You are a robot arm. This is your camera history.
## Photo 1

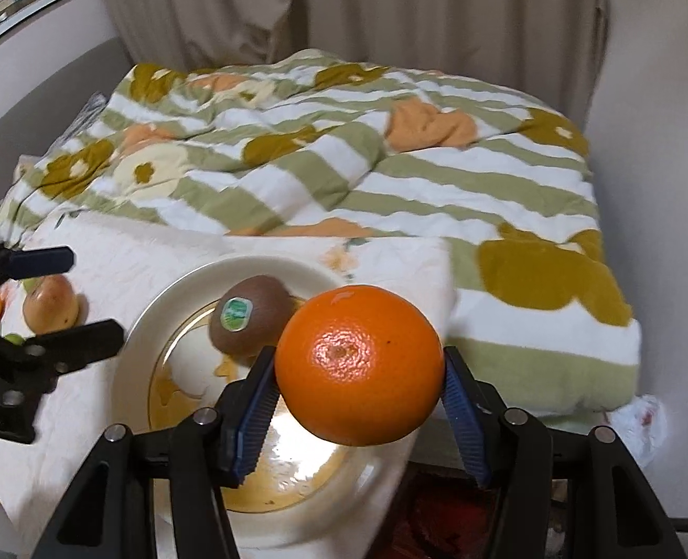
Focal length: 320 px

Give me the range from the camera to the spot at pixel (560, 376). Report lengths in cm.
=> 28.7 cm from the camera.
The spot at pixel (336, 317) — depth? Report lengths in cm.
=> I'd estimate 10.1 cm.
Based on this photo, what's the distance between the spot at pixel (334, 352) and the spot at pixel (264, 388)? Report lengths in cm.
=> Somewhere around 2.4 cm.
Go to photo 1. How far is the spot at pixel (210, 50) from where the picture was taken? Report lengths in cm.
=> 105.2 cm, roughly.
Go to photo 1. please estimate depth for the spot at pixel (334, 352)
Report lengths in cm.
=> Approximately 9.4 cm.
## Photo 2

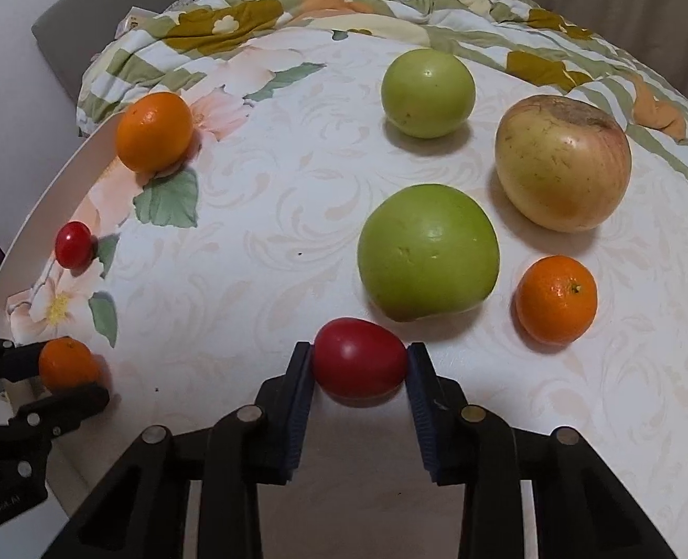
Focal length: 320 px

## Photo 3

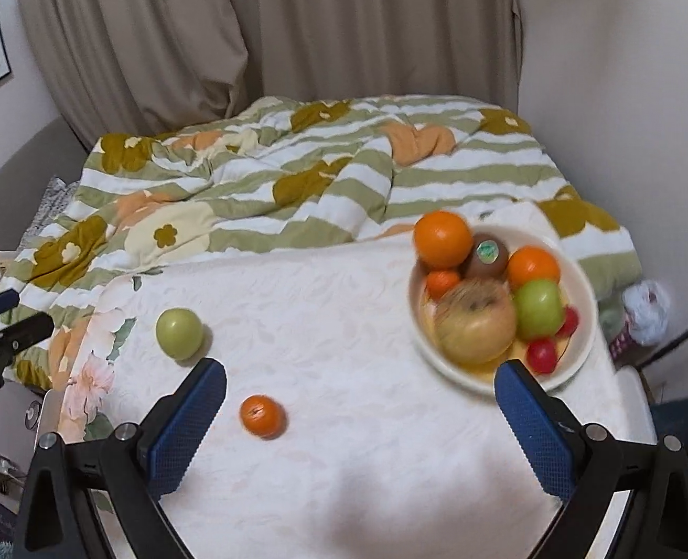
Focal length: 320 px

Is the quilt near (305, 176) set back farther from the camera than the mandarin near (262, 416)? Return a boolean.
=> true
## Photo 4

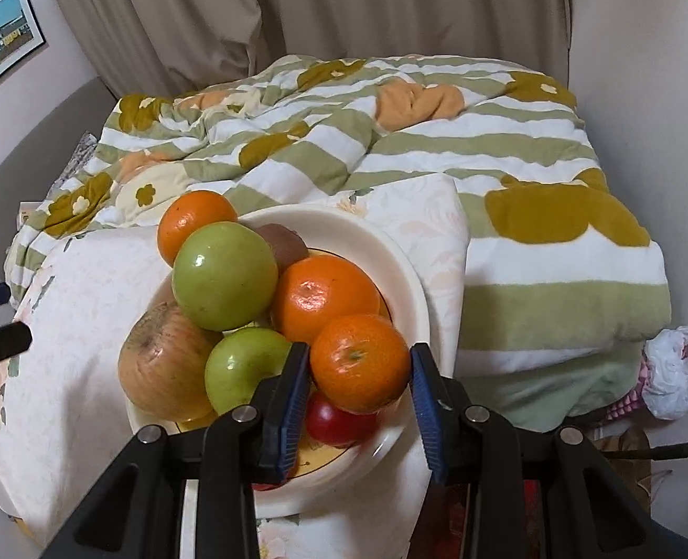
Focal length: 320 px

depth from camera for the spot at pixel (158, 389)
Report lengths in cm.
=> 13.5 cm or so.
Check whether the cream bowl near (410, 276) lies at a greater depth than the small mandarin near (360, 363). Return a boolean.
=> true
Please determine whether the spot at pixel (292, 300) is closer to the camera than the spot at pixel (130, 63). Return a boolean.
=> true
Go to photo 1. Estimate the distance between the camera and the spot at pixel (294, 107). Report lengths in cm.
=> Approximately 79.0 cm.
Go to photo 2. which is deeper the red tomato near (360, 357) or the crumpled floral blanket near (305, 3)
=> I think the crumpled floral blanket.
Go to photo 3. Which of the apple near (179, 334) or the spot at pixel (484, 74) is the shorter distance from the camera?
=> The apple near (179, 334) is the nearer one.
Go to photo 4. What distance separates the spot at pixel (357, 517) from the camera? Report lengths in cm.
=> That's 13.0 cm.
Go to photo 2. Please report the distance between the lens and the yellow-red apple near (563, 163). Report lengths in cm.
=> I'd say 9.9 cm.
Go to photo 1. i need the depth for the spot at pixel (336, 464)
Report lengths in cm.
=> The camera is 17.0 cm from the spot at pixel (336, 464).
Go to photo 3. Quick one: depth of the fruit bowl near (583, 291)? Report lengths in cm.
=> 26.3 cm, roughly.
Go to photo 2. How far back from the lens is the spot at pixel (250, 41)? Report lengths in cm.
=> Approximately 62.9 cm.
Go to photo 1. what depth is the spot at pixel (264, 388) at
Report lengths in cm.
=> 9.2 cm, roughly.
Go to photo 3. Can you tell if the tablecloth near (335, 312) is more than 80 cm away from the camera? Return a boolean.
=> false
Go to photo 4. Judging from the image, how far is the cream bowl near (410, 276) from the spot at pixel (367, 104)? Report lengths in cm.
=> Straight line: 60.6 cm.
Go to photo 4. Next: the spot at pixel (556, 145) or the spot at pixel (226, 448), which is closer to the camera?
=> the spot at pixel (226, 448)
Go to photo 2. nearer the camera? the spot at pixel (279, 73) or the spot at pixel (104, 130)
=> The spot at pixel (104, 130).
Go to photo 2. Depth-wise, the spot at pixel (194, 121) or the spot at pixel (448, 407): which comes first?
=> That would be the spot at pixel (448, 407).
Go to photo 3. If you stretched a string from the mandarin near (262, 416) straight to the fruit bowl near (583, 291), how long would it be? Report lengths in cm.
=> Around 32.8 cm.
